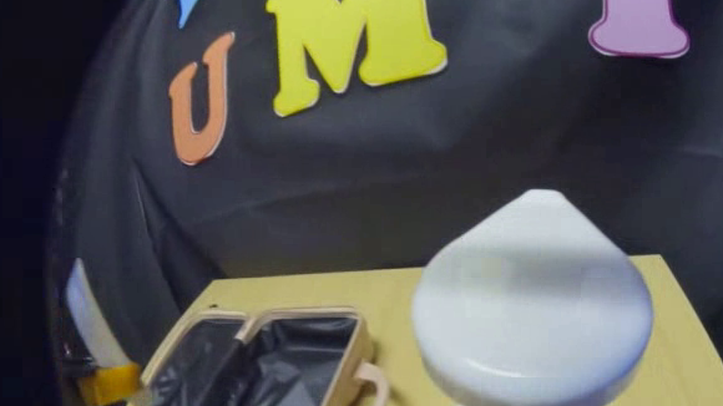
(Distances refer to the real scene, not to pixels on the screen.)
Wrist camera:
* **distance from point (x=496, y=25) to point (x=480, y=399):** 674 mm
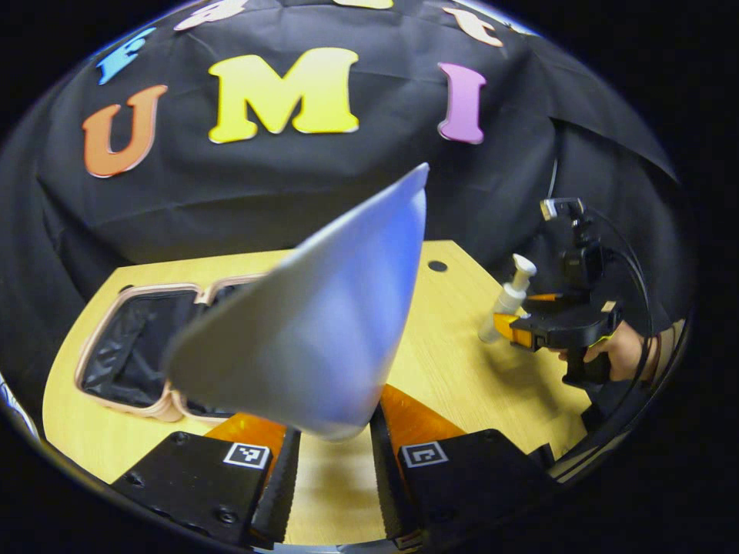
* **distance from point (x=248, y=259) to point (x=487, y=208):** 721 mm
